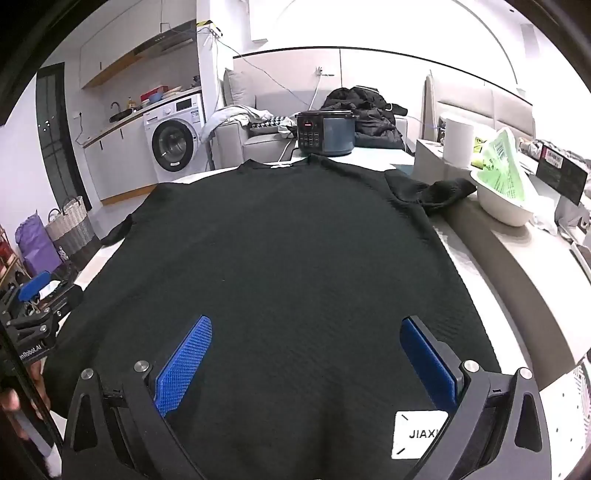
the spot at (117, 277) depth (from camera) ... 225 mm.
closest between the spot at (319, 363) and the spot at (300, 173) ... The spot at (319, 363).
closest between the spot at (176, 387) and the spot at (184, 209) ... The spot at (176, 387).
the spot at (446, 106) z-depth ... 1816 mm.
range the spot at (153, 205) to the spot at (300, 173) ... 306 mm.
